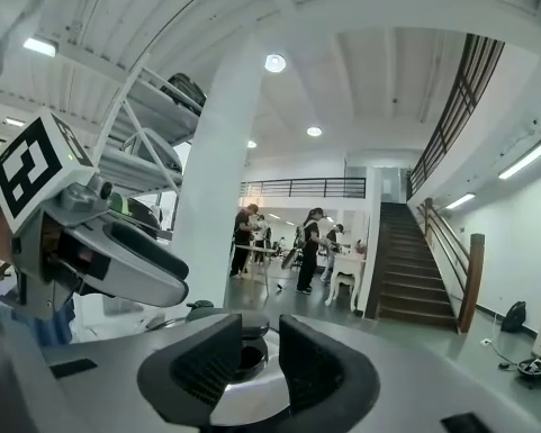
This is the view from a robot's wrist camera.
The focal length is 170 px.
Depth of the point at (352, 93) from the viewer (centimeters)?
503.7 cm
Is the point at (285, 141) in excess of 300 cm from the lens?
yes
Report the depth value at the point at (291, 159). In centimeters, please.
752.5 cm
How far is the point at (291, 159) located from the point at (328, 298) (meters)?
6.452 m
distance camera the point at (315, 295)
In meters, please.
2.813 m
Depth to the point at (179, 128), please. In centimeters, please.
113.9 cm
